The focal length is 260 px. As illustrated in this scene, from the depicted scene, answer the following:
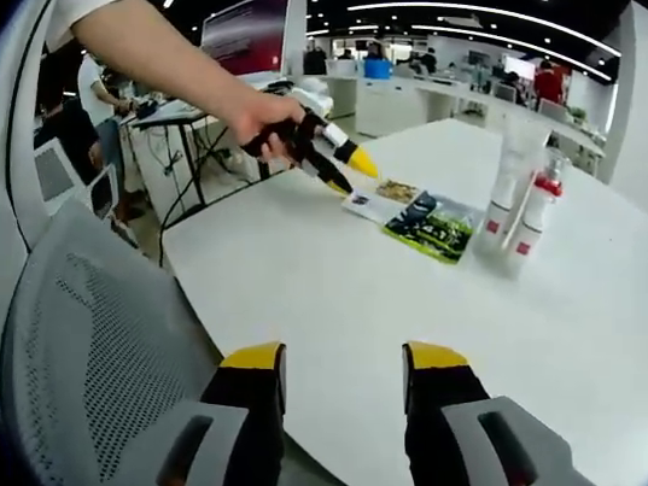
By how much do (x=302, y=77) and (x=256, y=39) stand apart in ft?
11.405

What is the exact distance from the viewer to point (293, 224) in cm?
37.3

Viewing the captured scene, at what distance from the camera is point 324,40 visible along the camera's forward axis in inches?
158.01

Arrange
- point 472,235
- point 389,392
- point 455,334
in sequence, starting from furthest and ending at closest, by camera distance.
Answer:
point 472,235 → point 455,334 → point 389,392

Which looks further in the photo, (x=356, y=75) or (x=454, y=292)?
(x=356, y=75)

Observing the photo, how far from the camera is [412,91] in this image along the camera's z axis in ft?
7.320

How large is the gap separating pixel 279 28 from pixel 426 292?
0.580m

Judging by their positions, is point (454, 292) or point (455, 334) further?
point (454, 292)

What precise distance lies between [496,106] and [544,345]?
2525 mm

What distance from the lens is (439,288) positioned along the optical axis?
0.897 feet

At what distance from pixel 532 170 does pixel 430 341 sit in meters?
0.228

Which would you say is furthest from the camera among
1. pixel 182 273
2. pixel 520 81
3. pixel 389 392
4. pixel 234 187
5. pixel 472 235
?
pixel 520 81

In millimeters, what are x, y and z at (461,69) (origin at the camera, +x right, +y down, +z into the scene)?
(2580, -3346, 3529)

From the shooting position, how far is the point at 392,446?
0.488 ft

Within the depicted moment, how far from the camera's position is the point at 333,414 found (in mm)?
176

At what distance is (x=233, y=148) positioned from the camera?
1.898m

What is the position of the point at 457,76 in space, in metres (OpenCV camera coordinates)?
(2.453, -3.127, 3.543)

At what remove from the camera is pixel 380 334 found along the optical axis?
0.234m

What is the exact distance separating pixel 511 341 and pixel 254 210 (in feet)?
1.333

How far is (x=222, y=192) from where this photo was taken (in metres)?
1.880

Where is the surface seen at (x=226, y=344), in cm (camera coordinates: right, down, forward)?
(-9.8, 10.1, 22.8)

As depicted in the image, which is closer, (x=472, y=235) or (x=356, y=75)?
(x=472, y=235)

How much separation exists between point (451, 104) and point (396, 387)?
3697mm
